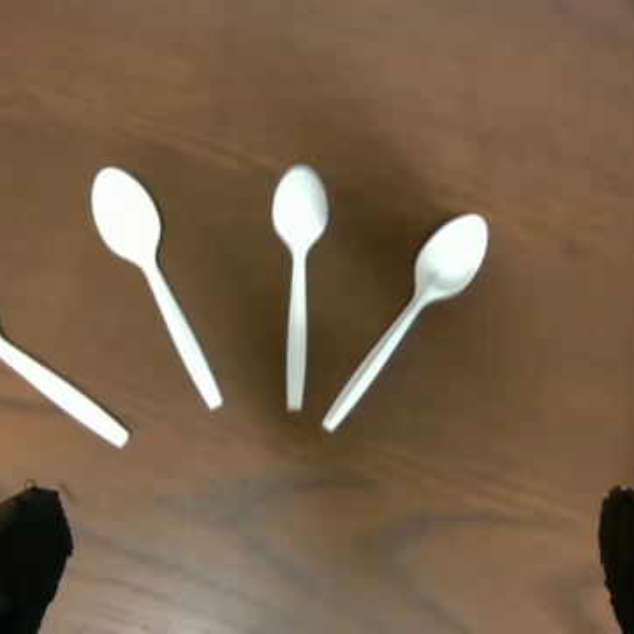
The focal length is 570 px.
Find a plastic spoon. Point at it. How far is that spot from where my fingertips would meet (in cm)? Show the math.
Where the fingertips would meet: at (321, 520), depth ≈ 9.5 cm
Plastic spoon: at (124, 210), depth ≈ 36.7 cm
Forward = object depth − fingertip depth = 36.7 − 9.5 = 27.2 cm
Right of the fingertips ≈ -13.0 cm
Down from the fingertips ≈ -10.3 cm
Straight-line distance = √(forward² + right² + down²) = √(27.2² + (-13.0)² + (-10.3)²) = 31.9 cm
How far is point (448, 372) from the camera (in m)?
0.362
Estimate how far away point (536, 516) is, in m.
0.339
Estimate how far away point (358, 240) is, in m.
0.385
